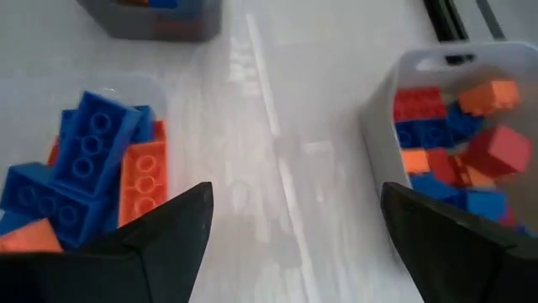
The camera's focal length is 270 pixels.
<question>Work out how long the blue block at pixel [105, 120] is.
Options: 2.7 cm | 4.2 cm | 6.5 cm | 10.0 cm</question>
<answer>6.5 cm</answer>
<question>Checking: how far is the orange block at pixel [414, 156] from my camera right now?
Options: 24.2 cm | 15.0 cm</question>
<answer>24.2 cm</answer>
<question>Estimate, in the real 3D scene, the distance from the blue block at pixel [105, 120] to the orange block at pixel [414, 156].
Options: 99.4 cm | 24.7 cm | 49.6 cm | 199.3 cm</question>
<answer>24.7 cm</answer>
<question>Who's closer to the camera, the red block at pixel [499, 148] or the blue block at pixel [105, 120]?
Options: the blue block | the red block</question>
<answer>the blue block</answer>
